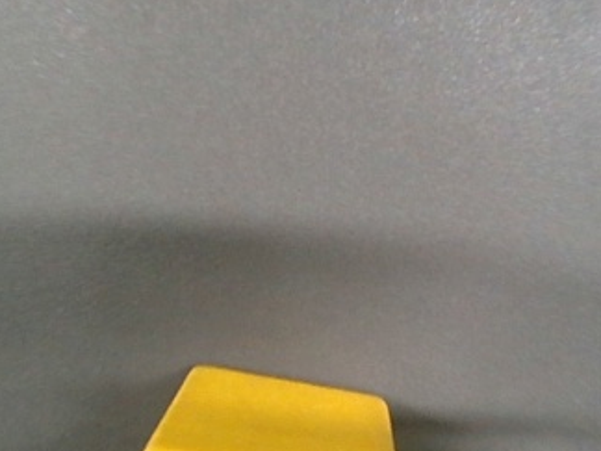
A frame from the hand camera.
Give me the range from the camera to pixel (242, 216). approx. 174 millimetres
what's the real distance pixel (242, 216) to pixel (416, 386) approx. 61 millimetres
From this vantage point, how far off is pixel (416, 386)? approx. 178 millimetres
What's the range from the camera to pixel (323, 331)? approx. 177 millimetres
